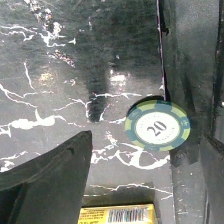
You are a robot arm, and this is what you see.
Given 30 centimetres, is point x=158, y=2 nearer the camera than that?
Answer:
yes
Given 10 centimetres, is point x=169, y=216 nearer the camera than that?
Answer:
no
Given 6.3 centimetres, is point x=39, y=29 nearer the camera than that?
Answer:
no
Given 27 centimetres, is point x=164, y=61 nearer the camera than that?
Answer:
yes
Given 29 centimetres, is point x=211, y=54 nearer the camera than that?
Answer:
yes
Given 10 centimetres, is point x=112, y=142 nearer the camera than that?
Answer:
no
